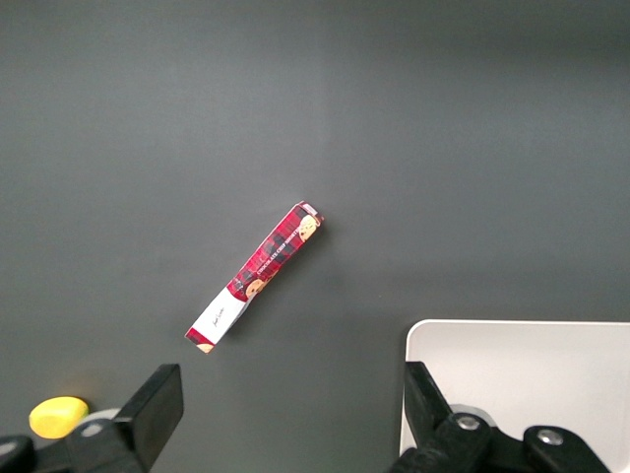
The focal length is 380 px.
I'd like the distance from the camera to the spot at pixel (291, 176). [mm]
Approx. 553 millimeters
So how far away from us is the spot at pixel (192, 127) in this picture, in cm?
Approx. 54.3 centimeters
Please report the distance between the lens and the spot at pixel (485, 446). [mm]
Approx. 94 millimeters
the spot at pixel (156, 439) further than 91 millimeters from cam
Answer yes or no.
Yes
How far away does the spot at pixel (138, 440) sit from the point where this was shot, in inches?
Approx. 4.5 inches
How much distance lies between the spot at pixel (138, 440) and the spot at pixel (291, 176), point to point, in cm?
Approx. 46.5 centimeters
